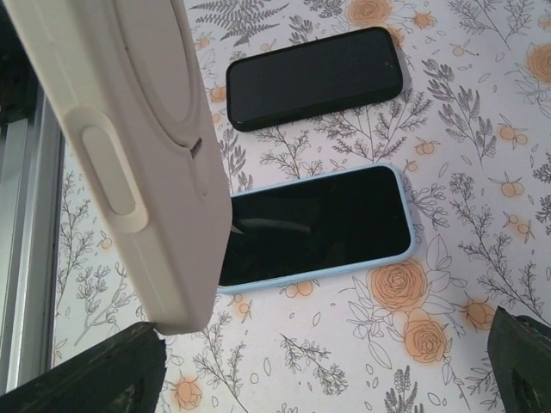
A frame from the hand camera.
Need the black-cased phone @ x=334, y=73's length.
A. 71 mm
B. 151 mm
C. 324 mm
B. 151 mm
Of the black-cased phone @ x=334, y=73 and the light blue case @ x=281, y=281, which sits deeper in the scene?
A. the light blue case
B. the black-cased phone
B. the black-cased phone
